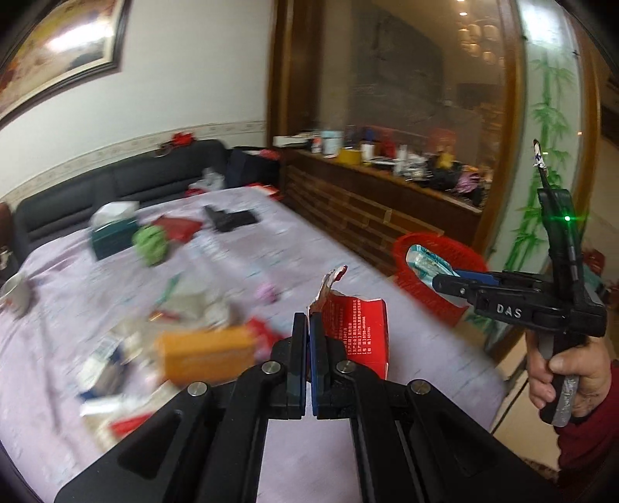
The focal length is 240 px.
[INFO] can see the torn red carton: yes
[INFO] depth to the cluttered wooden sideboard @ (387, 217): 80.3 centimetres
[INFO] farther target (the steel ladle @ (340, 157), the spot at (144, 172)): steel ladle not found
